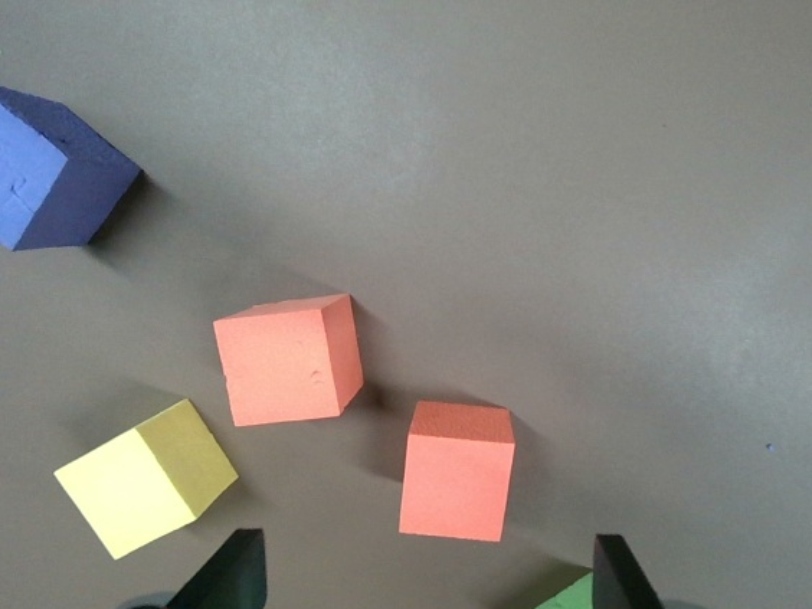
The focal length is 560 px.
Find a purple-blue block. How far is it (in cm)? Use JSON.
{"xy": [51, 170], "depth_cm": 28.0}
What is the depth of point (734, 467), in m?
0.373
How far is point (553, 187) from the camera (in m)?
0.335
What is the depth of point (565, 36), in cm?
31.6
